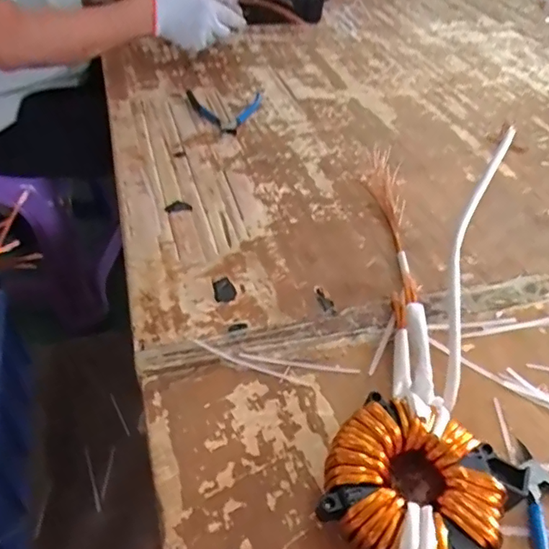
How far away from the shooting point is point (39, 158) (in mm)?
1173

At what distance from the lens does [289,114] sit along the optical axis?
85.5 cm

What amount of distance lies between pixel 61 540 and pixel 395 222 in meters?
0.79

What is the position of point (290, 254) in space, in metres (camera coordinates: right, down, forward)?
(0.019, -0.023, 0.590)

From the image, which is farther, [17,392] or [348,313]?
[17,392]

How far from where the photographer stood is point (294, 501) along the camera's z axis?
15.38 inches

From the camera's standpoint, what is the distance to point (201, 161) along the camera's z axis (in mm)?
736

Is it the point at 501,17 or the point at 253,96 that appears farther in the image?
the point at 501,17

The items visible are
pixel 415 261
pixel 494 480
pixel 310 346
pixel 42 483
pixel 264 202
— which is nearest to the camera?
pixel 494 480

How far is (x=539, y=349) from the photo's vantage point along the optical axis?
1.669ft

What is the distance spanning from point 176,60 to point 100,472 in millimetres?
806

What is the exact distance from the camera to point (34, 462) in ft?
3.12

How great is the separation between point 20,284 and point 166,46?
28.72 inches

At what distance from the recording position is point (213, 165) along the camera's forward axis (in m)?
0.73

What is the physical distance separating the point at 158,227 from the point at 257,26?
71.5 cm

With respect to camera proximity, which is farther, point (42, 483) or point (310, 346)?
point (42, 483)

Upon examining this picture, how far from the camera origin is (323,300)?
53.8cm

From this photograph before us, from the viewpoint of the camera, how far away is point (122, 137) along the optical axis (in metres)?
0.76

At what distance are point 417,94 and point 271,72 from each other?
0.28 m

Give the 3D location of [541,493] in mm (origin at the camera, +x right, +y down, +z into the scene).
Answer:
(203, 167, 394)

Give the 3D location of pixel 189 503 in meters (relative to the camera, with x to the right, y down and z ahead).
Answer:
(-0.064, 0.171, 0.387)

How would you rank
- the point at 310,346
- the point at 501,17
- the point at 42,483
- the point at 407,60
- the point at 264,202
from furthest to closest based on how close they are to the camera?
the point at 501,17
the point at 407,60
the point at 42,483
the point at 264,202
the point at 310,346

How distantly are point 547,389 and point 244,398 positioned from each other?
10.95 inches
